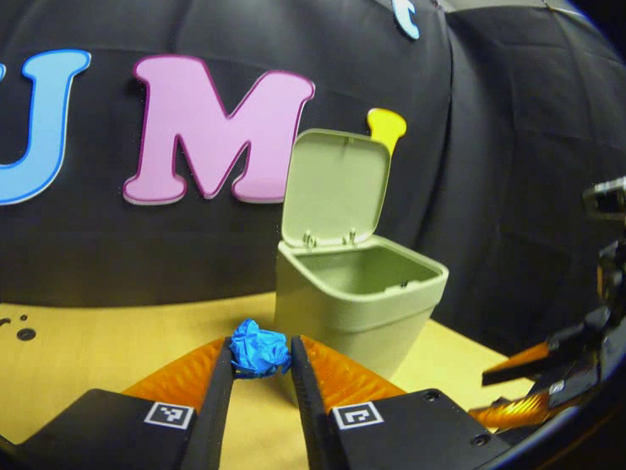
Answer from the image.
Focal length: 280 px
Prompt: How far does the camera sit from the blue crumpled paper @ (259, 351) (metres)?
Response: 0.121 metres

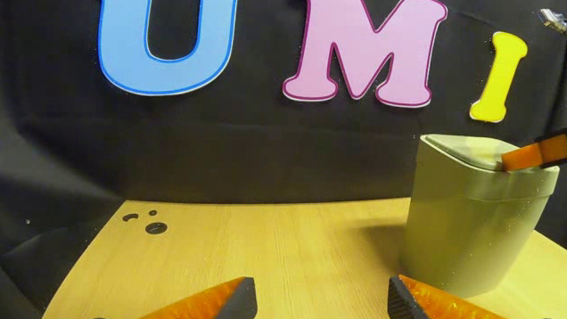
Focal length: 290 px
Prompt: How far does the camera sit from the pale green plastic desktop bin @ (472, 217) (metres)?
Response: 0.316 metres

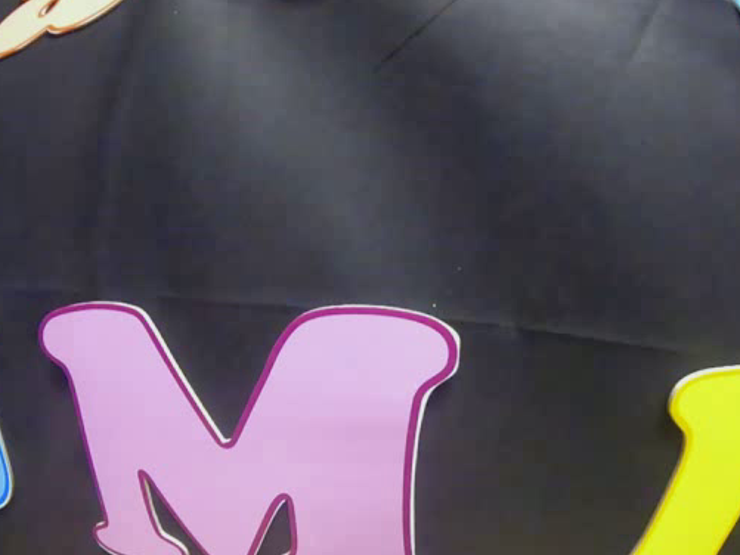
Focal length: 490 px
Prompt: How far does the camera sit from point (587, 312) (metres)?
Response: 0.291 metres

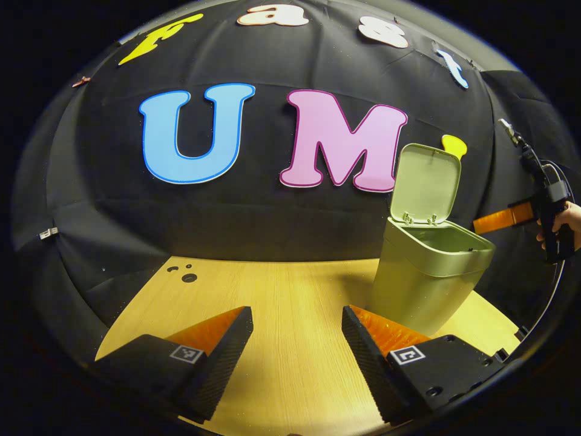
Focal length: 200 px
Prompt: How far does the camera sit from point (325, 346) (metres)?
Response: 0.324 metres

